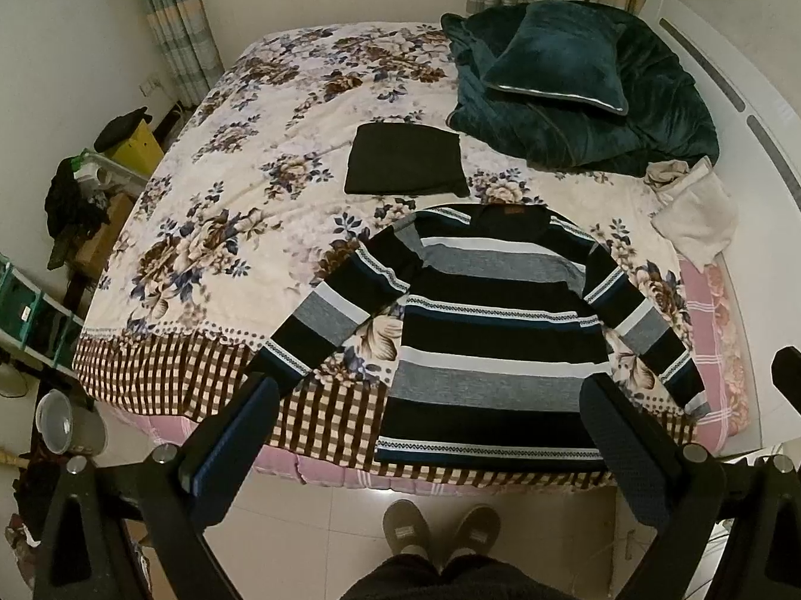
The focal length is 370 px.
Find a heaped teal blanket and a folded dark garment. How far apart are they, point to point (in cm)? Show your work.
Heaped teal blanket: pixel (652, 118), depth ≈ 84.2 cm
Folded dark garment: pixel (403, 160), depth ≈ 92.5 cm
Gap in the image plane ≈ 71.6 cm
Depth gap = 92.5 − 84.2 = 8.3 cm
Total distance = √(gap in the image plane² + depth gap²) = √(71.6² + 8.3²) = 72.1 cm
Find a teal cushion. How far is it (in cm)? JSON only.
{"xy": [555, 60], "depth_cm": 85.2}
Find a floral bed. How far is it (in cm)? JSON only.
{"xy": [233, 173], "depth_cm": 93.9}
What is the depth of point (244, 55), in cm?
139.3
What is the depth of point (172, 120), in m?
1.851
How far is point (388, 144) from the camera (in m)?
0.950
